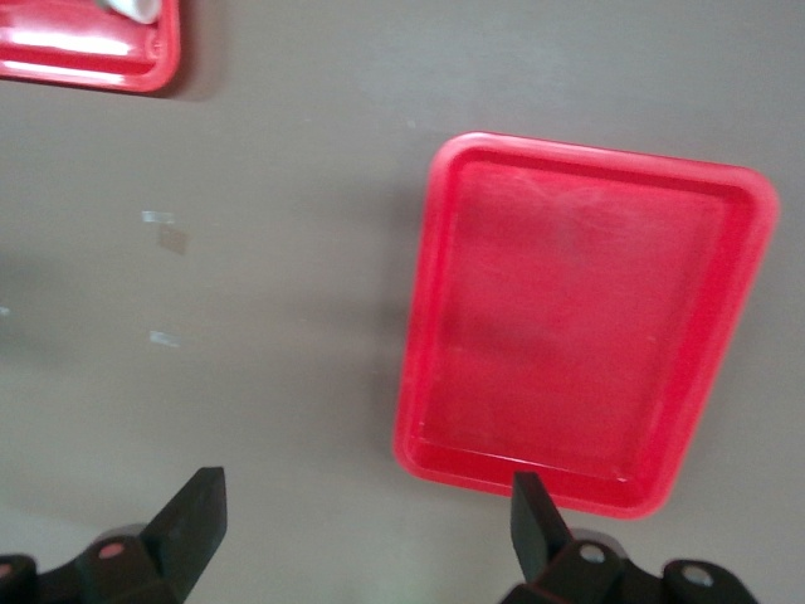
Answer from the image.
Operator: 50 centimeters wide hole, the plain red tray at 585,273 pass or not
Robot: yes
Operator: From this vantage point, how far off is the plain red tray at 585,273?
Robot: about 42.6 centimeters
